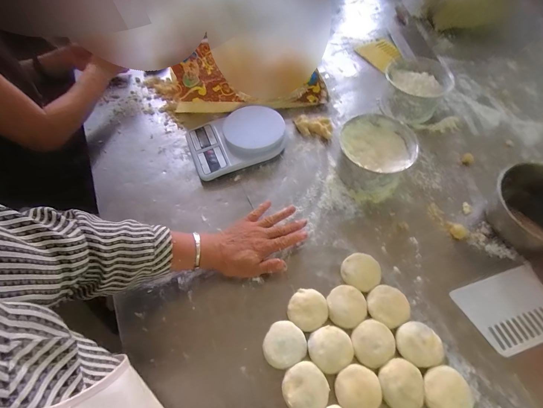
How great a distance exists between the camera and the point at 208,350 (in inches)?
18.07

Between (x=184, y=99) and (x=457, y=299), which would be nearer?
(x=457, y=299)

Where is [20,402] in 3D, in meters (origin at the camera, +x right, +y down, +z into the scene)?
(-0.166, 0.131, 0.191)

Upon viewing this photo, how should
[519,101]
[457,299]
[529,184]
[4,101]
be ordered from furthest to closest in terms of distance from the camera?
[519,101]
[4,101]
[529,184]
[457,299]

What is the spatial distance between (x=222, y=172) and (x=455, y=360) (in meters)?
0.53

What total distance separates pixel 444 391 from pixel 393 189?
0.36 m

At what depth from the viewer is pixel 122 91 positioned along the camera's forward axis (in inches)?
31.43

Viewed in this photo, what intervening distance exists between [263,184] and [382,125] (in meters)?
0.28

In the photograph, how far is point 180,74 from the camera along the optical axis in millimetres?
664

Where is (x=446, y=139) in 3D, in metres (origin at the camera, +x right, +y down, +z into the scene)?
(0.415, -0.153, 0.685)

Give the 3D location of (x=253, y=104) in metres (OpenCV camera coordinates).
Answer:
(-0.045, -0.248, 0.718)

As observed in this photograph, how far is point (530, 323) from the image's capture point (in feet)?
1.56

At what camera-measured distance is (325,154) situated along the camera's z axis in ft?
2.17

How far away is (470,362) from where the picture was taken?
0.45 meters

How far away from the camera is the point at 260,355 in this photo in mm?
449

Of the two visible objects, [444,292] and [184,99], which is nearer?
[444,292]

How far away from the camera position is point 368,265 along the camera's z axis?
51.0 centimetres

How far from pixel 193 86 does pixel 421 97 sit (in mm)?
520

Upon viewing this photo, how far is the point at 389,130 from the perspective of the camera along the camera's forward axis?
61.5 centimetres

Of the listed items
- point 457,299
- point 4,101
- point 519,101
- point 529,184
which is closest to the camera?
point 457,299

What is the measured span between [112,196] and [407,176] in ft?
2.09

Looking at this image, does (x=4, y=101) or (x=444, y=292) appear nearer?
(x=444, y=292)

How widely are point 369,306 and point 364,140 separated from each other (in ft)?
1.07
